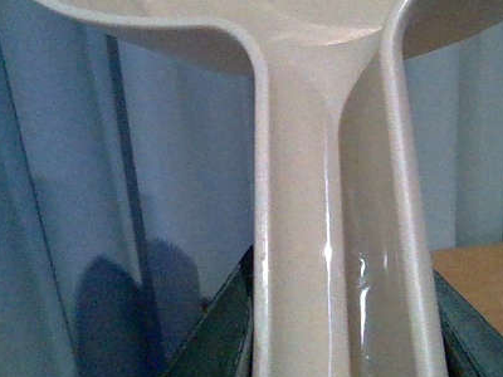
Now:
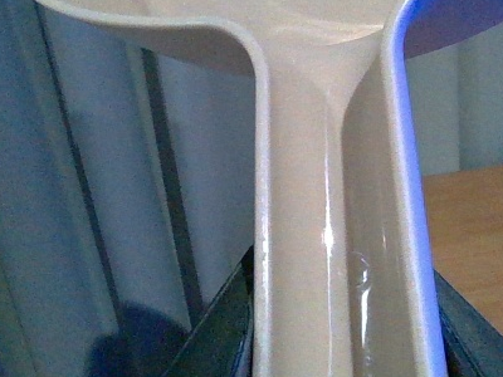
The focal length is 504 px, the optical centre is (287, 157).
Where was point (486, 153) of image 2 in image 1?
[485, 230]
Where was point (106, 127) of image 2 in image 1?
[73, 191]
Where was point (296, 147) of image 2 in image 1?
moved
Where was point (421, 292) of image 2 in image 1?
on the gripper
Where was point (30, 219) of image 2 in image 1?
out of view
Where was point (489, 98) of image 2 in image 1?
[491, 173]
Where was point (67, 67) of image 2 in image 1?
[33, 127]
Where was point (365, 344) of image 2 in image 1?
moved
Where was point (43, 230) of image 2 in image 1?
[2, 295]
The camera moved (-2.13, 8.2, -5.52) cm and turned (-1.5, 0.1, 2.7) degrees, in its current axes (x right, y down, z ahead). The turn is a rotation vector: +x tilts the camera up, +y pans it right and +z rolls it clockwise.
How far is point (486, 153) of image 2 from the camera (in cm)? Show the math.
Same point in image 1: (485, 230)
Lens distortion: small
Without the rotation = (485, 230) rotated by (1.5, -0.1, -2.7) degrees = (486, 207)
Shift in y = 207 − 153 = 54 px
Pixels from centre = 207 − 157 = 50 px
Depth = (focal length × move down − pixels from centre × move ahead) ÷ shift = (504 × 8.2 − 50 × (-5.52)) ÷ 54 = (4132.8 − (-276)) ÷ 54 = 4408.8 ÷ 54 = 81.6 cm
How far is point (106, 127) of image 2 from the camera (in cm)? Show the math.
Same point in image 1: (73, 191)
Lens distortion: small
Without the rotation = (73, 191) rotated by (1.5, -0.1, -2.7) degrees = (74, 188)
Shift in y = 188 − 127 = 61 px
Pixels from centre = 188 − 157 = 31 px
Depth = (focal length × move down − pixels from centre × move ahead) ÷ shift = (504 × 8.2 − 31 × (-5.52)) ÷ 61 = (4132.8 − (-171.12)) ÷ 61 = 4303.92 ÷ 61 = 70.6 cm
